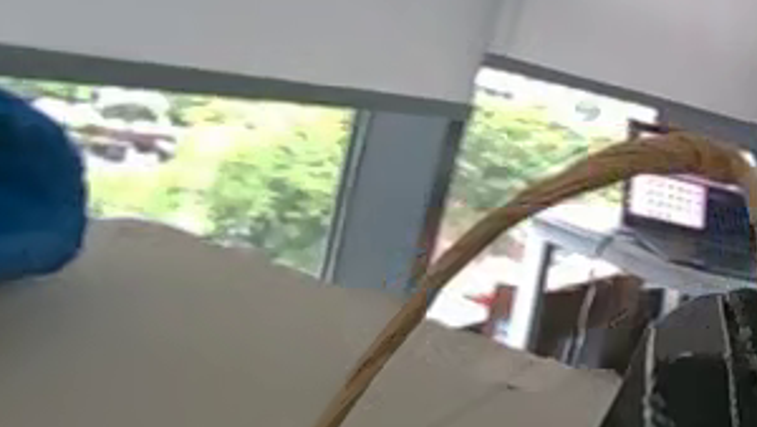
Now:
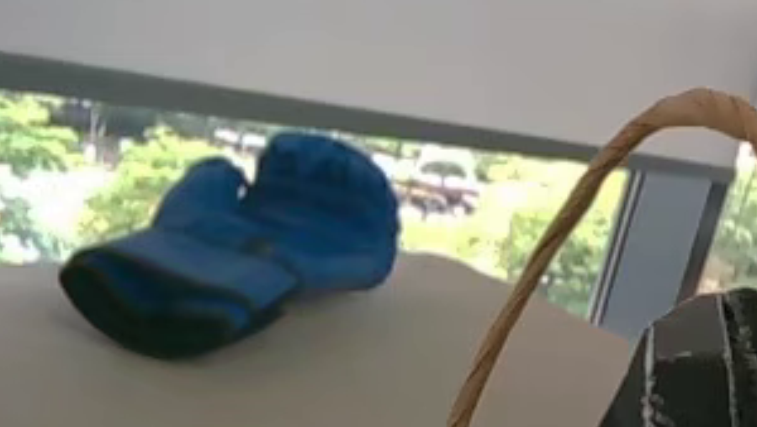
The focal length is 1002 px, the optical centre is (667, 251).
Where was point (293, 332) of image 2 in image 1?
out of view
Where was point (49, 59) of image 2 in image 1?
out of view
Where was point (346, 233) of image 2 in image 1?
[15, 204]
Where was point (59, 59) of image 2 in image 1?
out of view
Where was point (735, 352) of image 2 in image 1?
on the gripper
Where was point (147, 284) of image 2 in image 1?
out of view
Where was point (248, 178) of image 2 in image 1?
out of view
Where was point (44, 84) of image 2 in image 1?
out of view
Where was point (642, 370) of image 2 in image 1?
on the gripper
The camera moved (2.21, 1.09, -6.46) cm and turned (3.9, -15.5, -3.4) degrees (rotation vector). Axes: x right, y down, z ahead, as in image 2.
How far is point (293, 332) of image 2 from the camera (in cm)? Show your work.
Match in image 1: out of view, so can't triangulate
Estimated depth ≈ 67.0 cm
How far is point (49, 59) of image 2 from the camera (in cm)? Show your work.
Match in image 1: out of view, so can't triangulate
Estimated depth ≈ 79.6 cm
